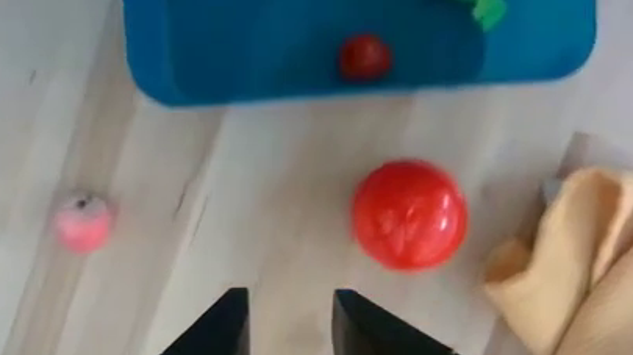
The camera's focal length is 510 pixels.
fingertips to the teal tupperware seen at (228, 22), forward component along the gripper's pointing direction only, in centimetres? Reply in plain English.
For the fingertips to be even with the teal tupperware seen at (228, 22), the arm must advance 17.9cm.
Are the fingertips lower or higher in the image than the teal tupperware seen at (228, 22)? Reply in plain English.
The fingertips are lower in the image.
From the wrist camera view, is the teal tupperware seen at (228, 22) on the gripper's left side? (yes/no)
yes
